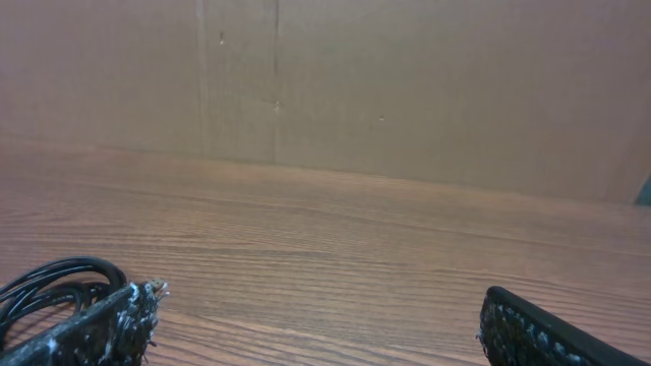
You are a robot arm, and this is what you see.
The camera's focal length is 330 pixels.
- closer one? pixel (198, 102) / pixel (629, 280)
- Pixel (629, 280).
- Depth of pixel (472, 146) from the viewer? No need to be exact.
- 0.59 m.
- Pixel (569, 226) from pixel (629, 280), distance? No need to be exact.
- 0.12 m.
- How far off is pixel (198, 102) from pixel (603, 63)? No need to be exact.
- 0.68 m.
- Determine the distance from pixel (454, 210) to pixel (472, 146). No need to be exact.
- 0.14 m.
